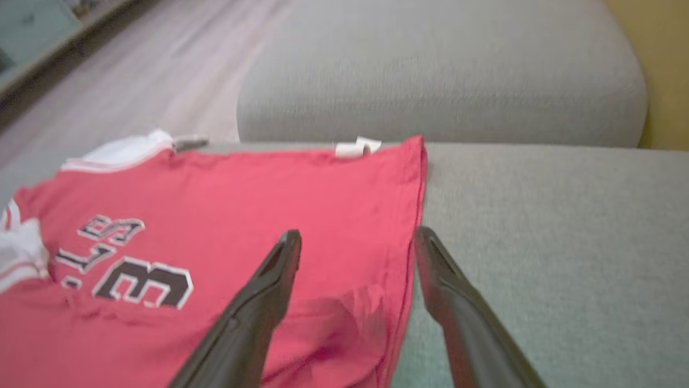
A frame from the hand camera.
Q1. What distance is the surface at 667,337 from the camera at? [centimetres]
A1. Maybe 12.1 cm.

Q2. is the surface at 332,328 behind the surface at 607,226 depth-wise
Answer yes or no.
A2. no

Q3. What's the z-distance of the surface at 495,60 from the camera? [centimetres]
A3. Estimated at 33.7 cm.

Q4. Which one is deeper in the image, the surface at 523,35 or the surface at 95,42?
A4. It's the surface at 95,42.

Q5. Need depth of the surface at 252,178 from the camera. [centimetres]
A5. Estimated at 26.2 cm.

